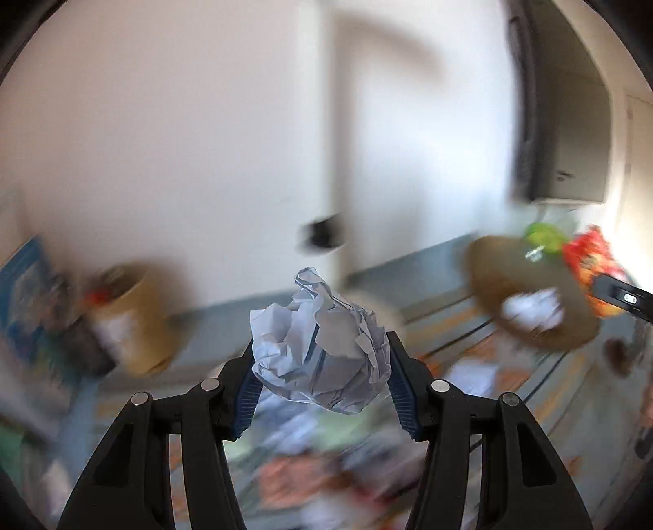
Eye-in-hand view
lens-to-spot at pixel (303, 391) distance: 3.2 inches
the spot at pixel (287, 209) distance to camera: 11.8 inches
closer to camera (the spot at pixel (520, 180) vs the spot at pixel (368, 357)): The spot at pixel (368, 357)
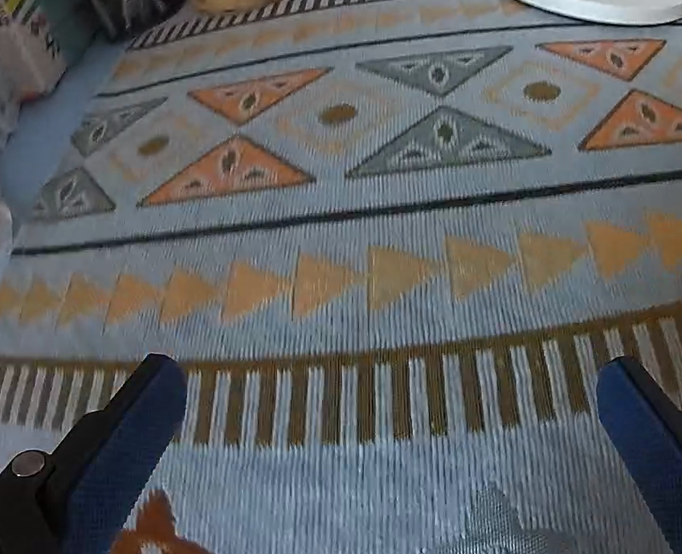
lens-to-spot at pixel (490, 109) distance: 8.2 inches
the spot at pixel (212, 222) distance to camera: 7.9 inches
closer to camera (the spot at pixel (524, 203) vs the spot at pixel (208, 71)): The spot at pixel (524, 203)
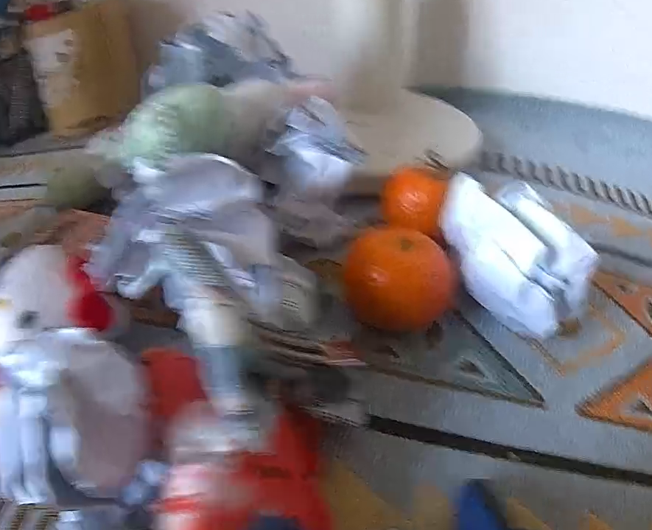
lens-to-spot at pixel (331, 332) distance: 6.1 inches
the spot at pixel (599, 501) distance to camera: 4.0 inches
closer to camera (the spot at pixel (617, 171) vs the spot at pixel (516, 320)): The spot at pixel (516, 320)
